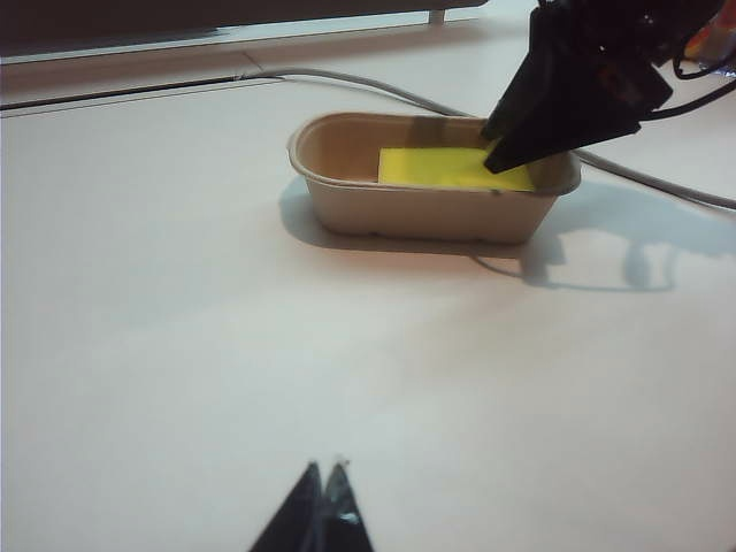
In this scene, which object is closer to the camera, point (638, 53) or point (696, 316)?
point (638, 53)

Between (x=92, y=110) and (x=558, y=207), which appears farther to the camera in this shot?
(x=92, y=110)

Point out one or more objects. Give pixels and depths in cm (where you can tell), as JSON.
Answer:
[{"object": "yellow cleaning sponge", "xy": [444, 170], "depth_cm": 35.0}, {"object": "grey cable", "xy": [345, 78]}, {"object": "paper lunch box", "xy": [424, 216], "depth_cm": 32.1}]

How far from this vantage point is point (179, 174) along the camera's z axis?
0.393 metres

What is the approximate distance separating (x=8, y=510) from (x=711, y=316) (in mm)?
353

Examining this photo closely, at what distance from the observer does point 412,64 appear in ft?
2.011

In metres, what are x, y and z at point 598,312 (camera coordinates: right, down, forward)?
(0.127, 0.020, 0.300)

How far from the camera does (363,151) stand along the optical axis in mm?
384

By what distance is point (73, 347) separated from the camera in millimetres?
258

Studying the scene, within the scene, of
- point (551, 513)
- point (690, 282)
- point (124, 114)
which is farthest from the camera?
point (124, 114)

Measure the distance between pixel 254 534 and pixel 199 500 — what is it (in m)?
0.026

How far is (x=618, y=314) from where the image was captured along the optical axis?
30.0 cm

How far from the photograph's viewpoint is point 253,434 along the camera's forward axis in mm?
227

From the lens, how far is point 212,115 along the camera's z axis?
0.477 meters

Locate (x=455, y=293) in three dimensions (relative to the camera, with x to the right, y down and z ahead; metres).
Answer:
(0.046, 0.010, 0.305)

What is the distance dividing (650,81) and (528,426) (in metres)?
0.173

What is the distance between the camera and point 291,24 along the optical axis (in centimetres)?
69.2
